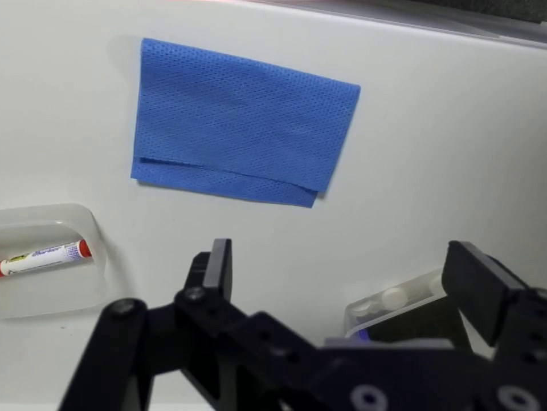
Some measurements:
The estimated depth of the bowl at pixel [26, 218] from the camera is 16.3 inches.
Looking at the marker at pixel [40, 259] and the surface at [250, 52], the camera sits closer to the surface at [250, 52].
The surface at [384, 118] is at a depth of 15.5 inches.
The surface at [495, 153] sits 16.7 inches from the camera.
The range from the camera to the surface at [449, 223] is 18.5 inches.
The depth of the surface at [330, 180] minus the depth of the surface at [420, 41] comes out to 2.5 inches.
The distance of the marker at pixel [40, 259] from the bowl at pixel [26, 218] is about 1.7 inches.
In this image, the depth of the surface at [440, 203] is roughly 17.8 inches.
